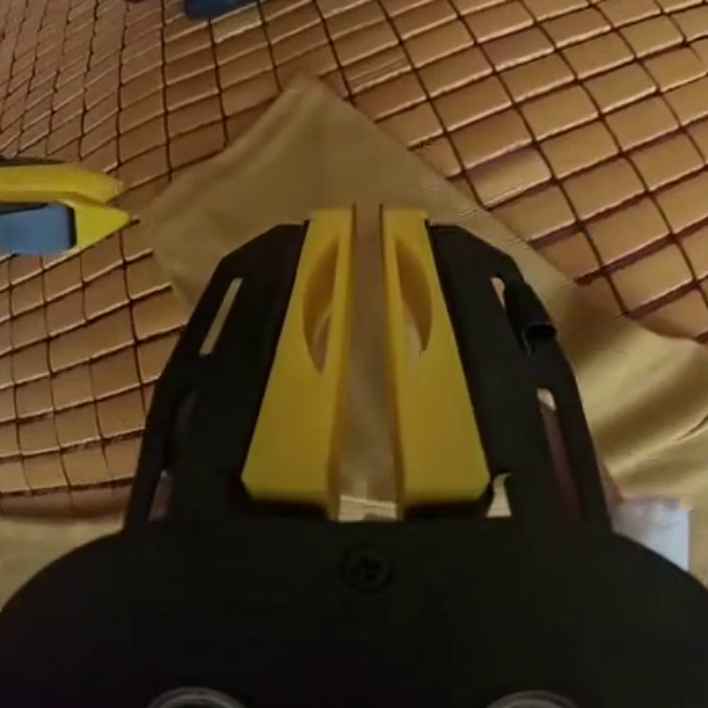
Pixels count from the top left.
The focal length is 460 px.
### is the spot at <48, 10> further away than 9 inches from cam
yes

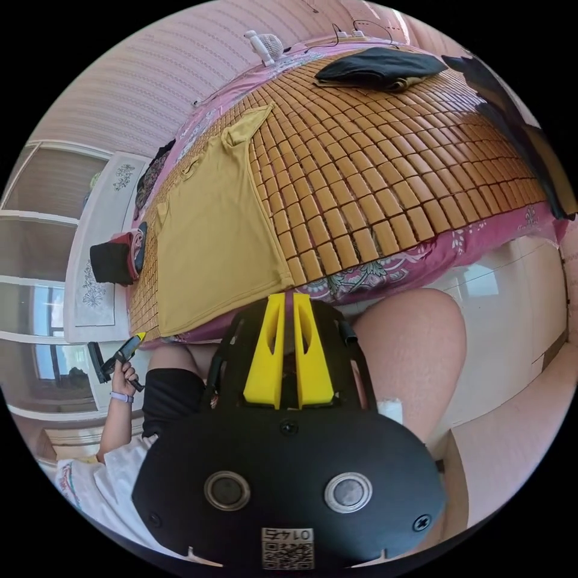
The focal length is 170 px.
### is the spot at <412, 254> further away than 2.6 inches from cam
yes

